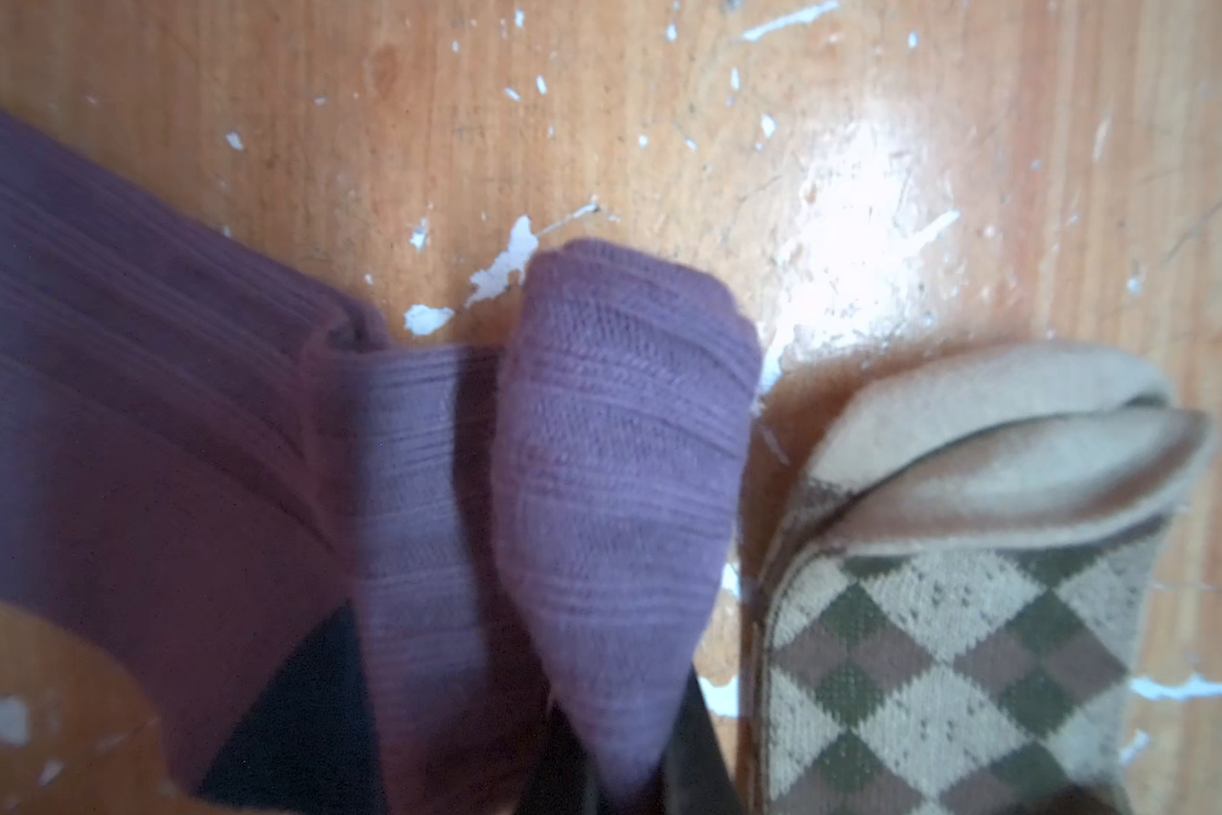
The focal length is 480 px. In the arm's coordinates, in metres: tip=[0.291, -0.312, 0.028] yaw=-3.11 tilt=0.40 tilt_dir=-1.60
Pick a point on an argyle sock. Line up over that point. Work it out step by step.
Argyle sock: pixel (999, 476)
Spot straight below the gripper: (613, 616)
Gap right in the picture ≈ 0.065 m
Gap up in the picture ≈ 0.036 m
Picture right, in the arm's axes = (cos(yaw), sin(yaw)) = (cos(-3.11), sin(-3.11)) = (-1.000, -0.032)
Picture up, in the arm's axes = (-sin(yaw), cos(yaw)) = (0.032, -1.000)
Move = gap right × picture right + gap up × picture up = 0.065 × (-1.000, -0.032) + 0.036 × (0.032, -1.000) = (-0.064, -0.038) m
Goal = tip + move = (0.291, -0.312) + (-0.064, -0.038) = (0.227, -0.350) m
Distance to move = √((-0.064)² + (-0.038)²) = 0.074 m
Lined up already (within 0.02 m)? 0.074 ≥ 0.02, so no
